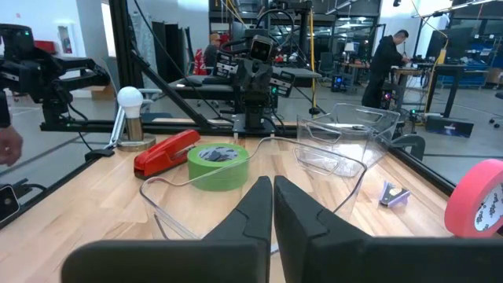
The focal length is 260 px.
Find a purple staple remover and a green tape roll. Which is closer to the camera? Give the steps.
Purple staple remover: pixel (388, 200), depth ≈ 43.7 cm
Green tape roll: pixel (210, 156), depth ≈ 50.3 cm
Compare the depths: 43.7 < 50.3
Closer to the camera: purple staple remover
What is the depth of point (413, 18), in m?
4.690
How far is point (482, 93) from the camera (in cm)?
522.3
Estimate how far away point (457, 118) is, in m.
4.144
